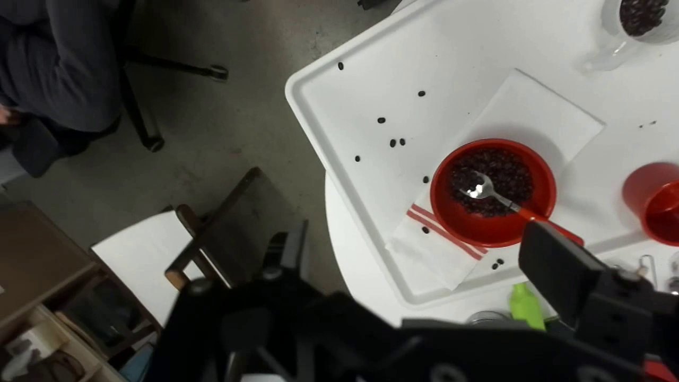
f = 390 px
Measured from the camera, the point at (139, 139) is 5.7 ft away.
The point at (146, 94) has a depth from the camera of 5.4 ft.
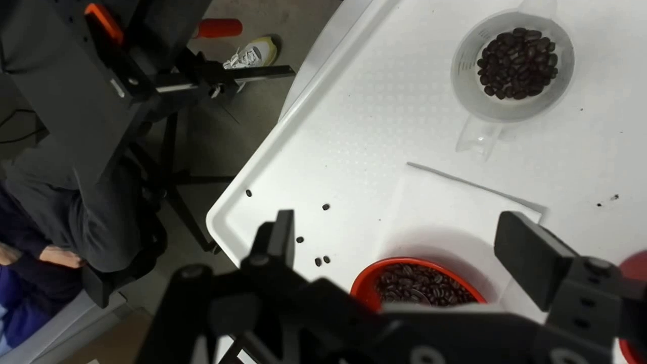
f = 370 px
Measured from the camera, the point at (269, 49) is 4.3 ft away.
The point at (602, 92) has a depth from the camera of 1.1 ft.
